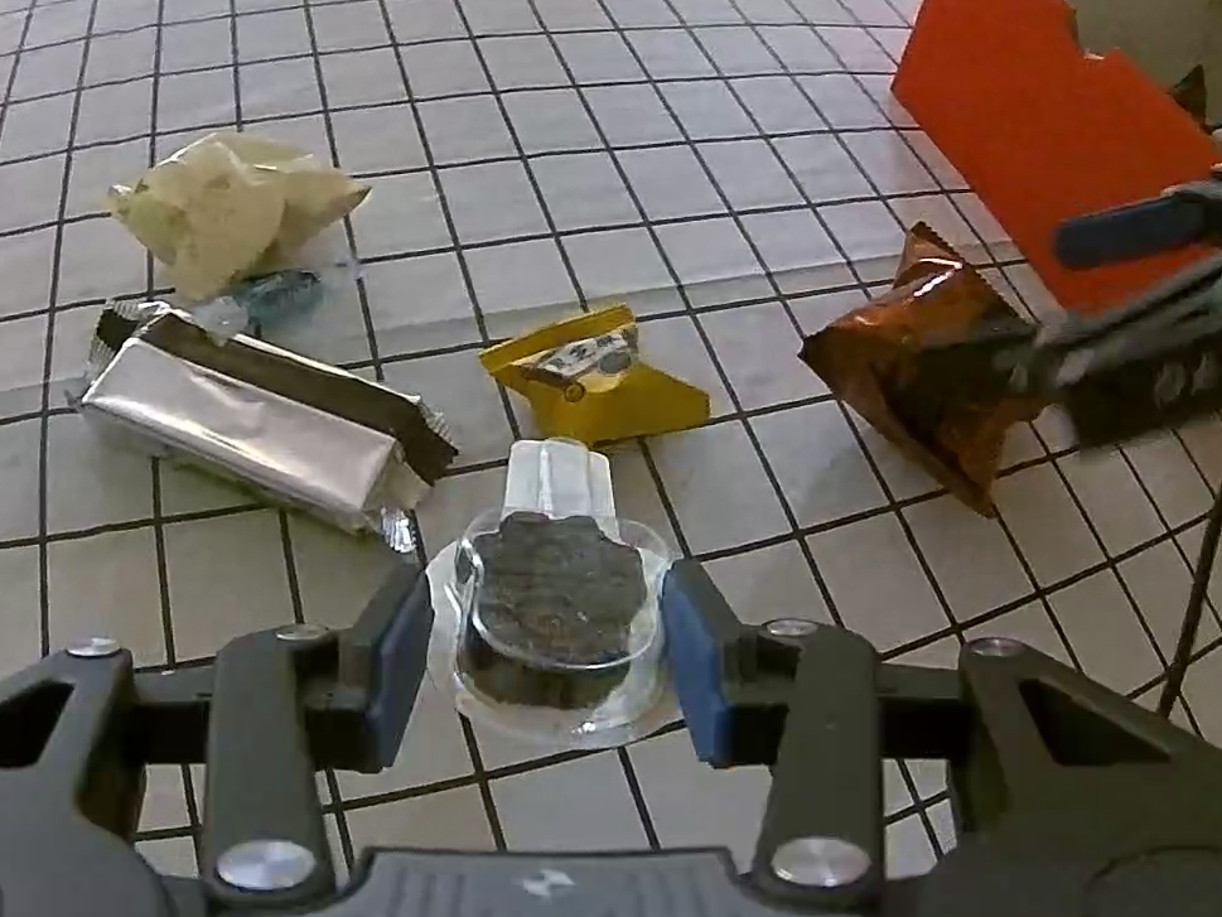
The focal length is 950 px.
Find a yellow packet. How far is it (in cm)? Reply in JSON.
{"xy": [593, 379], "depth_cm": 29.4}
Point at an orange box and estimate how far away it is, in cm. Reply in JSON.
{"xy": [1034, 114], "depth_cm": 36.9}
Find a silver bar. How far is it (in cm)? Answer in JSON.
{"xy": [240, 429], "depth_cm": 26.9}
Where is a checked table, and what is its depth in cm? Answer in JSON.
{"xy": [555, 51], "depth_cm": 44.8}
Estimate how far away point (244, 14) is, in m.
0.446
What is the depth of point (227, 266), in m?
0.299
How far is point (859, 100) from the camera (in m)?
0.455
